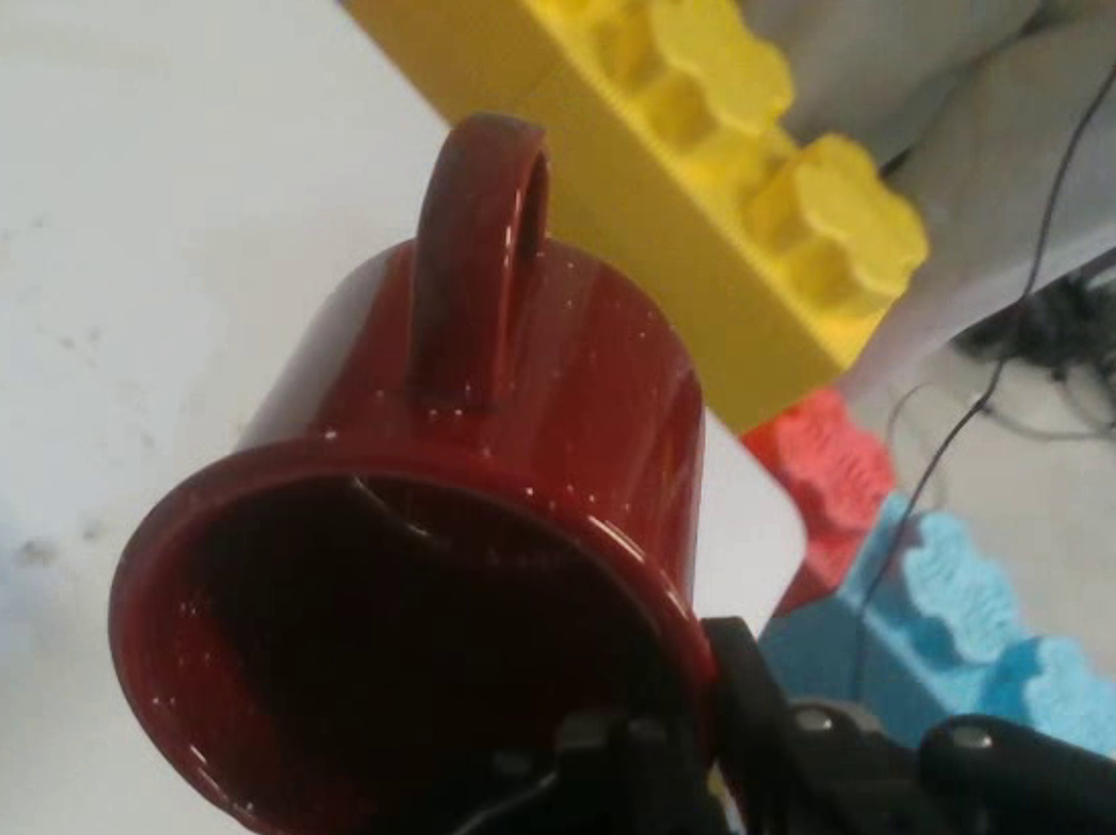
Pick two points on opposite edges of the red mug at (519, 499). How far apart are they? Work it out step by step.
Actual span ≈ 10.4 cm
Edges: (258, 830), (664, 317)
Span in pixels = √((664 − 258)² + (830 − 317)²) = 654 px
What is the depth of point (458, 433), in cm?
14.9
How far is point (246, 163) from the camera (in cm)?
53.3
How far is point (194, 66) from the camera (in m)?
0.540
